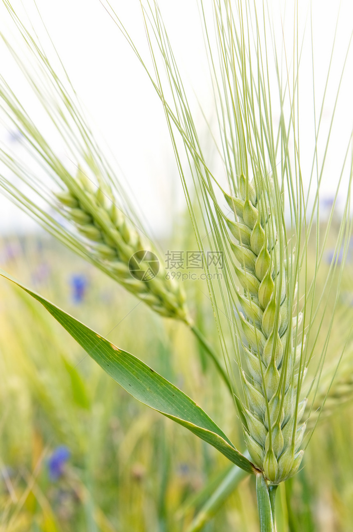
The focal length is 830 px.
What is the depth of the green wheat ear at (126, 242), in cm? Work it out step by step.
Edge pixels: (74, 180), (189, 324)
True span ~ 6.1 cm
Apparent span = sqrt((189 - 74)**2 + (324 - 180)**2) = 184 px
Depth = focal length * true span / apparent span = 830 * 6.1 / 184 = 27.5 cm
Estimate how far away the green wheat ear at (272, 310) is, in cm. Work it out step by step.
Edge pixels: (256, 172), (283, 481)
True span ~ 8.6 cm
Apparent span = sqrt((283 - 256)**2 + (481 - 172)**2) = 310 px
Depth = focal length * true span / apparent span = 830 * 8.6 / 310 = 23.0 cm
